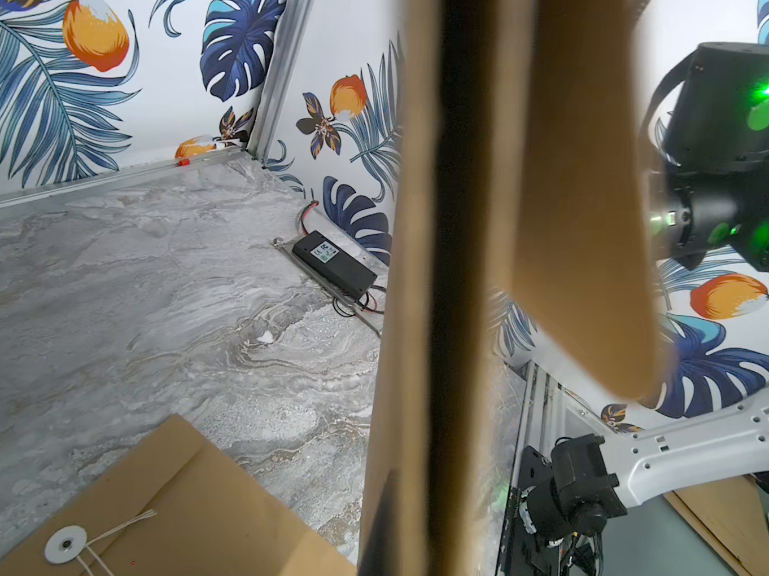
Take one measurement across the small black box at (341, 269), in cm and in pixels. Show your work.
Physical span: about 13.9 cm
Edges: (301, 239), (367, 289)
Span in the image = sqrt((367 - 301)^2 + (289 - 239)^2) = 83 px
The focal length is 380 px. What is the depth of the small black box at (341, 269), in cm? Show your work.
Depth = focal length * physical span / span in the image = 380 * 13.9 / 83 = 63.6 cm
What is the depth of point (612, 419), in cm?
77.3
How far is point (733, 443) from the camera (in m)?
0.40
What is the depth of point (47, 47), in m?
0.42
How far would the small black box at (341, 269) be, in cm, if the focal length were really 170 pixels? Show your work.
Depth = focal length * physical span / span in the image = 170 * 13.9 / 83 = 28.5 cm
